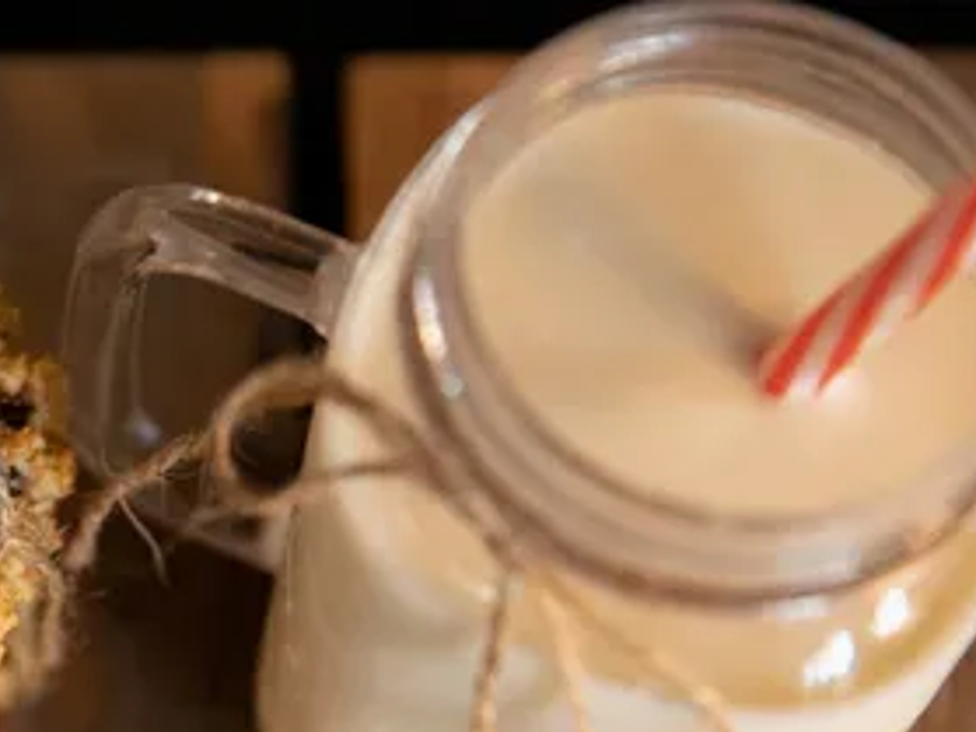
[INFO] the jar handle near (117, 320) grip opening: 2.9cm
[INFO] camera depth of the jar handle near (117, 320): 39.2cm
